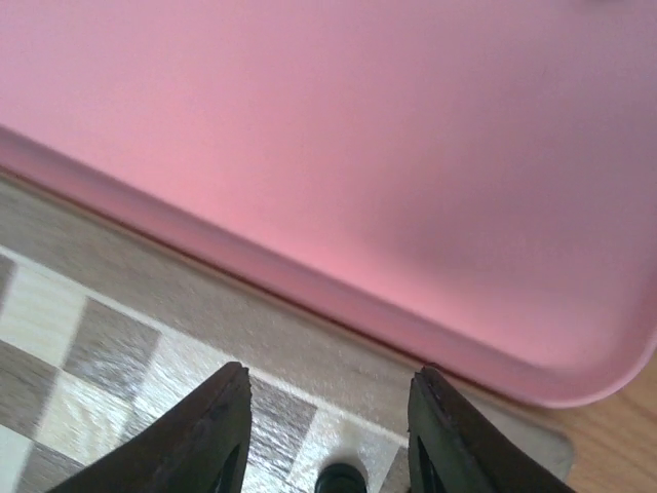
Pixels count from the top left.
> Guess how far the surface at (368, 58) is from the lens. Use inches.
~6.0 inches
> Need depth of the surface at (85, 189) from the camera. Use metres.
~0.158 metres
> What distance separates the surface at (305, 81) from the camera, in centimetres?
~15.5 centimetres
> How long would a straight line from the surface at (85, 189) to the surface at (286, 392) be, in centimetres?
~11.1 centimetres
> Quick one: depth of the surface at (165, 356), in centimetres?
~14.3 centimetres
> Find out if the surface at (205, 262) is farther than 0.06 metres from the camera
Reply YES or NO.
YES
